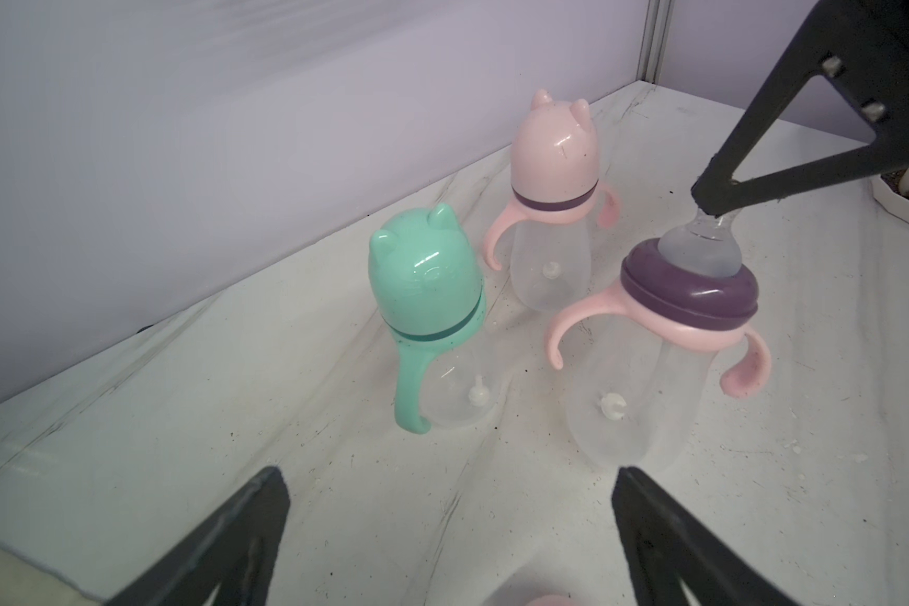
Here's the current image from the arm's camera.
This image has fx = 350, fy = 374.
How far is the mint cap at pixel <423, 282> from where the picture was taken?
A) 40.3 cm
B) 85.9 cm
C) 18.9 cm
C)
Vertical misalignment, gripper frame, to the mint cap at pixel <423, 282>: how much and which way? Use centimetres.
0.5 cm up.
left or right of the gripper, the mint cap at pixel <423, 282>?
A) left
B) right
A)
